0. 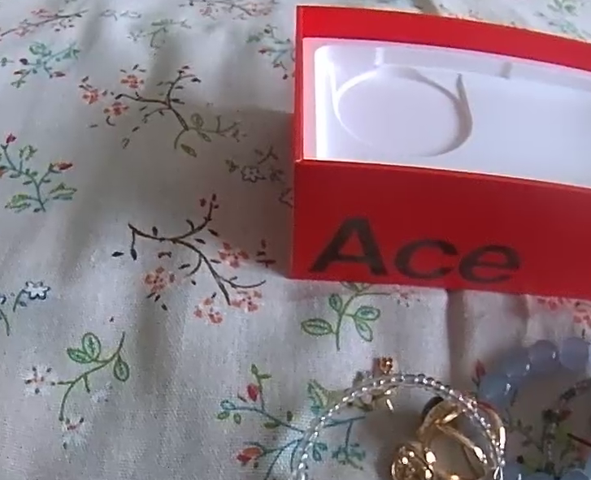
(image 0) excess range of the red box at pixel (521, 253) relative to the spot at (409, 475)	2.7 centimetres
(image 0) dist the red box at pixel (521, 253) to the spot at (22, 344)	17.2 centimetres
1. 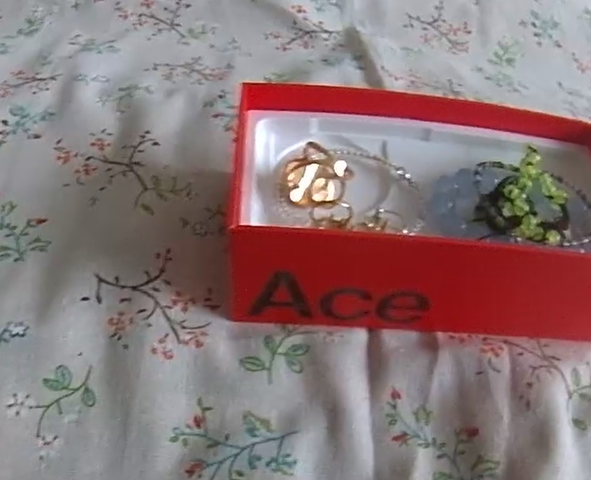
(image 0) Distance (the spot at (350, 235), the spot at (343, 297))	2.5 centimetres
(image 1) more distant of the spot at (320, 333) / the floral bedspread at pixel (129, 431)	The spot at (320, 333)
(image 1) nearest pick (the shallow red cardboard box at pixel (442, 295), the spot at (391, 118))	The shallow red cardboard box at pixel (442, 295)
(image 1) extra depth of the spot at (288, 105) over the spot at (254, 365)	4.6 centimetres
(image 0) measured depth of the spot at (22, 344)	18.1 centimetres
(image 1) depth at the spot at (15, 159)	29.7 centimetres
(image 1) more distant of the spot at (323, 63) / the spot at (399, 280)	The spot at (323, 63)
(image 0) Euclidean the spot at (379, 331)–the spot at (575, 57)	15.1 centimetres
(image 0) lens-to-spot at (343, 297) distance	20.7 centimetres
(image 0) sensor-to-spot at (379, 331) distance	20.2 centimetres
